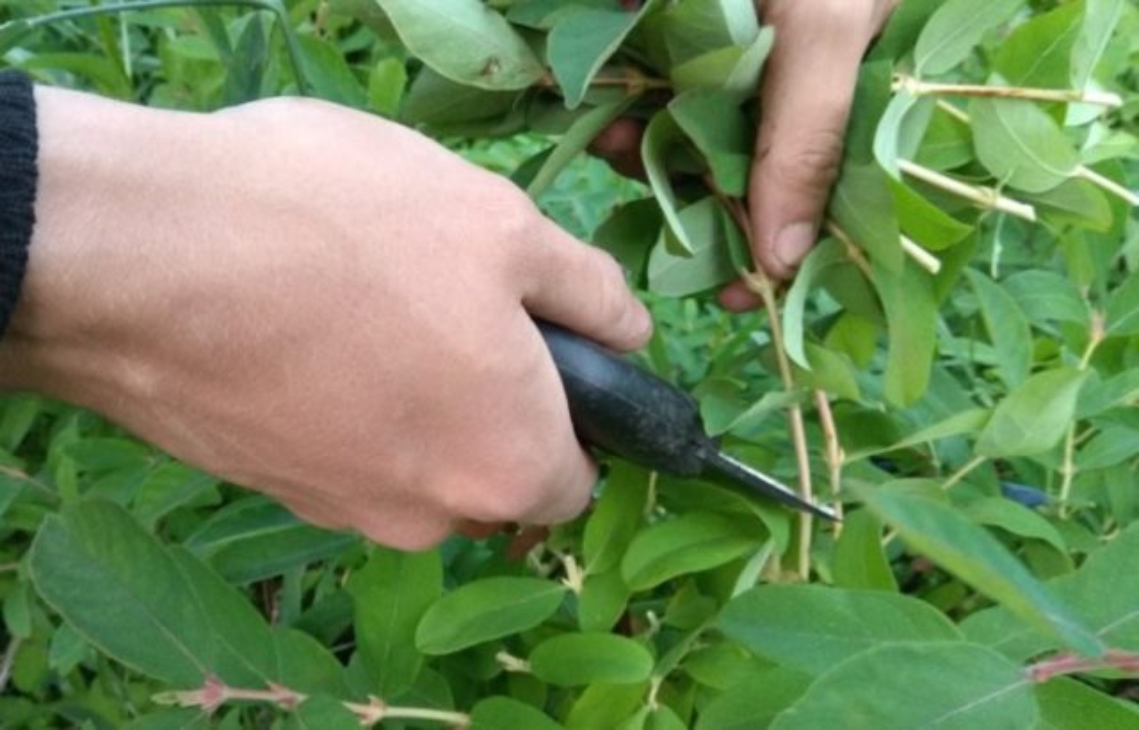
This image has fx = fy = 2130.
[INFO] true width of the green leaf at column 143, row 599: 1.3 inches
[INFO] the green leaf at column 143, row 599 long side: 2.8 inches
